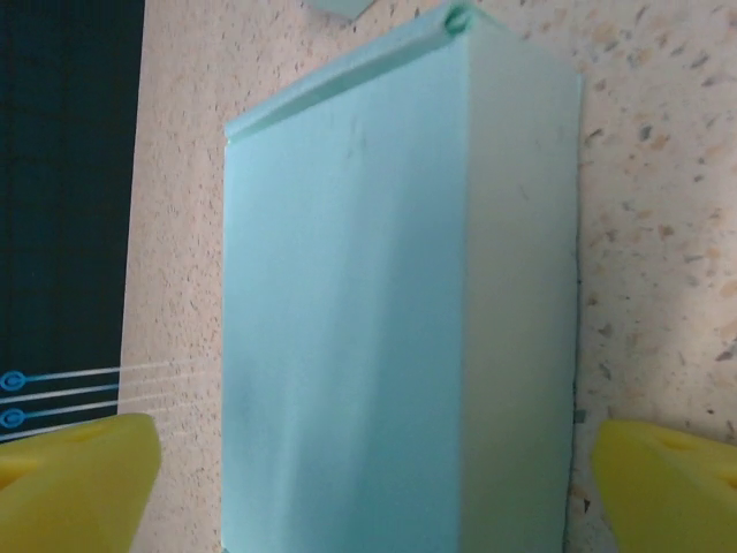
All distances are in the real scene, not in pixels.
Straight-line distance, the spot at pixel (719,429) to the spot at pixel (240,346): 120 mm.
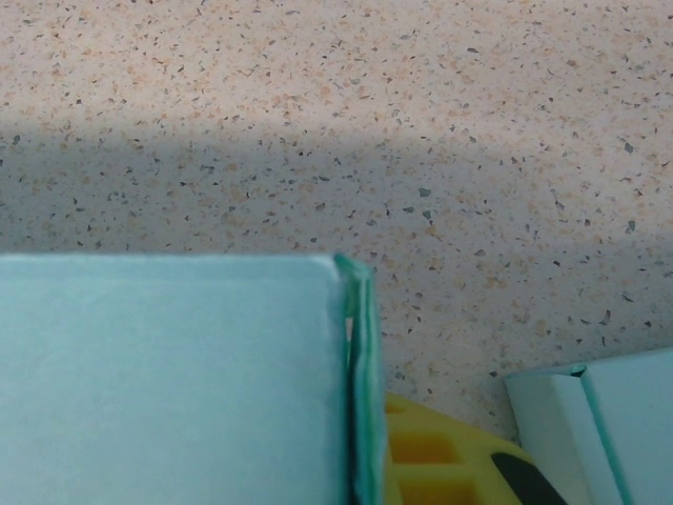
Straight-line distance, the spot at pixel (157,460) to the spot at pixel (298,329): 25 mm.
